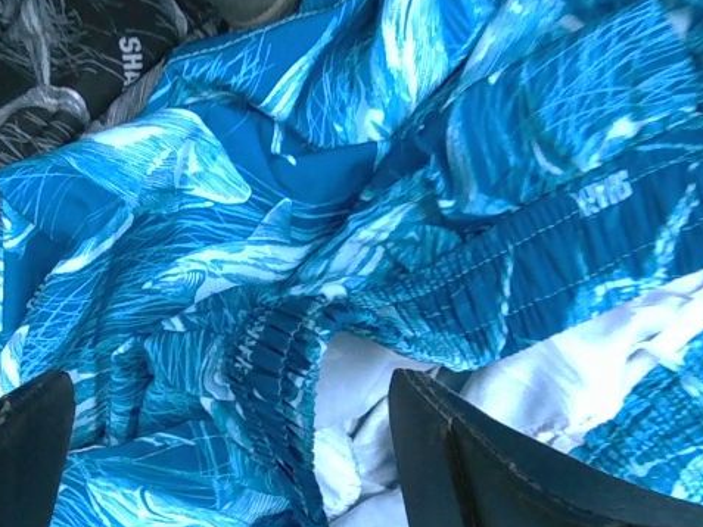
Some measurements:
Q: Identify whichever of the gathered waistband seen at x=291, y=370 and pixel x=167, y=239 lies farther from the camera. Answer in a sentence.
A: The farther one is pixel x=167, y=239.
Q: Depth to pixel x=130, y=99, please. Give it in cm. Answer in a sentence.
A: Its depth is about 21.1 cm.
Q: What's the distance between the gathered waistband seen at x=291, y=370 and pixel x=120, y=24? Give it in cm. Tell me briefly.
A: Straight line: 12.5 cm.
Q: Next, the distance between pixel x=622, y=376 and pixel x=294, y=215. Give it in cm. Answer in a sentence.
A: They're about 11.8 cm apart.
